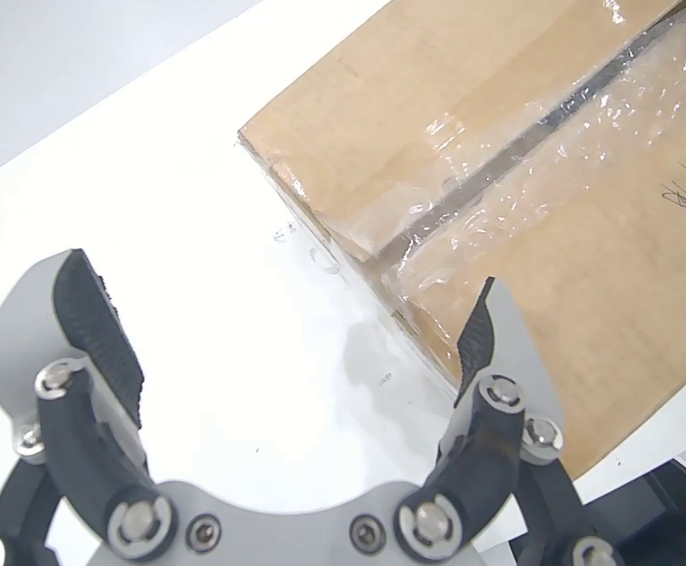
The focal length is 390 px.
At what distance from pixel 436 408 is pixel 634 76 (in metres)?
0.26

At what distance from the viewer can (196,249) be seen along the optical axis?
0.39m

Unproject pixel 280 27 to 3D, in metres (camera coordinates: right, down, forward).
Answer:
(-0.071, -0.296, 0.420)

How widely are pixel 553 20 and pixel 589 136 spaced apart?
72 mm

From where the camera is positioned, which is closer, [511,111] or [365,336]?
[511,111]

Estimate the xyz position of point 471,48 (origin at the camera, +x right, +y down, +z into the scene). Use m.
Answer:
(0.071, -0.129, 0.212)

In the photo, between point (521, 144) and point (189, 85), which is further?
point (189, 85)

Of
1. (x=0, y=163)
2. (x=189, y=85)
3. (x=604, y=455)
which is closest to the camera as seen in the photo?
(x=604, y=455)

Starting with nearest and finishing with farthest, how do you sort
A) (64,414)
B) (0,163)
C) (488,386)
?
(64,414) → (488,386) → (0,163)

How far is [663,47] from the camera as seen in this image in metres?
0.20

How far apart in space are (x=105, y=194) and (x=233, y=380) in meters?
0.27

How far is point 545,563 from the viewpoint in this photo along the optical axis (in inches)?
3.07

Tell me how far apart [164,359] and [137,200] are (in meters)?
0.18

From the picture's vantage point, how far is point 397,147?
206 mm

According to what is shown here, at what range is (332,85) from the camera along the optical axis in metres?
0.22

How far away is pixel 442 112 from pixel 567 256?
0.09 meters

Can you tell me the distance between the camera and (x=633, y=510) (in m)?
0.64

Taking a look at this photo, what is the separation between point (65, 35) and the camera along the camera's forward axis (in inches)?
48.84

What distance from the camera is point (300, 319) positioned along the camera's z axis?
365 mm

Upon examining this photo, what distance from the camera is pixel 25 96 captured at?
3.959ft

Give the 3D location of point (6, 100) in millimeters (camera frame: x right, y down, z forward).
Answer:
(-1256, -685, 1214)

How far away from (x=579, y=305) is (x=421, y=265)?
7.1cm

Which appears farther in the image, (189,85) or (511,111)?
(189,85)
